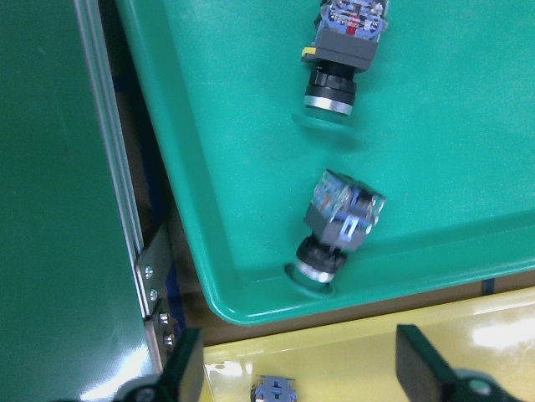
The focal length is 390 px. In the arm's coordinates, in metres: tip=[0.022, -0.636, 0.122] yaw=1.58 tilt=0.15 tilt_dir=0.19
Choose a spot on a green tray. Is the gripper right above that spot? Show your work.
Green tray: at (443, 141)
Going straight down, the gripper lands at: (281, 239)
Error right in the image ≈ 0.108 m
Error up in the image ≈ 0.066 m
Image right, in the arm's axes = (cos(yaw), sin(yaw)) = (cos(1.58), sin(1.58)) = (-0.009, 1.000)
Image up, in the arm's axes = (-sin(yaw), cos(yaw)) = (-1.000, -0.009)
Move = error right × image right + error up × image up = 0.108 × (-0.009, 1.000) + 0.066 × (-1.000, -0.009) = (-0.067, 0.107) m
Goal = tip + move = (0.022, -0.636) + (-0.067, 0.107) = (-0.045, -0.529) m
Distance to move = √((-0.067)² + 0.107²) = 0.126 m
Lined up (within 0.02 m)? 0.126 ≥ 0.02, so no
